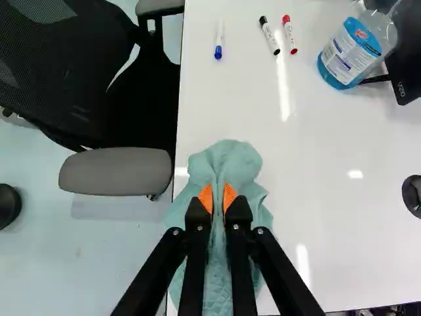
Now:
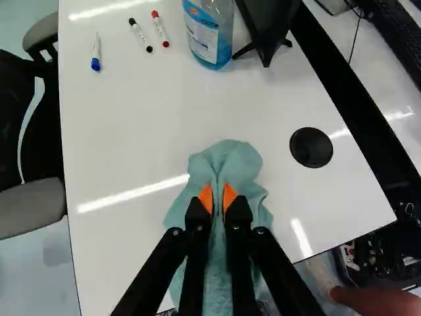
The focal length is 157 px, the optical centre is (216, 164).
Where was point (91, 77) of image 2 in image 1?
[211, 63]
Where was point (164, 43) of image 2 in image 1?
[293, 50]
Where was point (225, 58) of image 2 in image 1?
[356, 82]
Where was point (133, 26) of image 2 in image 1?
[264, 24]
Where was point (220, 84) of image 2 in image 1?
[341, 106]
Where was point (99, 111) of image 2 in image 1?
[217, 99]
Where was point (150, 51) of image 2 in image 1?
[276, 53]
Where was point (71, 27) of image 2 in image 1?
[198, 8]
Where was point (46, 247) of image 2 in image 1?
[76, 200]
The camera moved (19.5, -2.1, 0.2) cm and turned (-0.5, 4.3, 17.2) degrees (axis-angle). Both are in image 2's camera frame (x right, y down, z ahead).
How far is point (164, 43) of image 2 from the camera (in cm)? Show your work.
Same point in image 1: (293, 50)
Lens distortion: small
Without the rotation = (293, 50) rotated by (0.5, -4.3, -17.2) degrees = (243, 35)
Shift in x = 243 - 164 = 79 px
Pixels from centre = 243 - 216 = 27 px
Depth = (focal length * move right - pixels from centre * move ahead) / shift = (157 * 19.5 - 27 * 0.2) / 79 = (3061.5 - 5.4) / 79 = 3056.1 / 79 = 38.7 cm
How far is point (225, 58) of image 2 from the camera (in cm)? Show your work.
Same point in image 1: (356, 82)
Lens distortion: small
Without the rotation = (356, 82) rotated by (0.5, -4.3, -17.2) degrees = (309, 51)
Shift in x = 309 - 225 = 84 px
Pixels from centre = 309 - 216 = 93 px
Depth = (focal length * move right - pixels from centre * move ahead) / shift = (157 * 19.5 - 93 * 0.2) / 84 = (3061.5 - 18.6) / 84 = 3042.9 / 84 = 36.2 cm
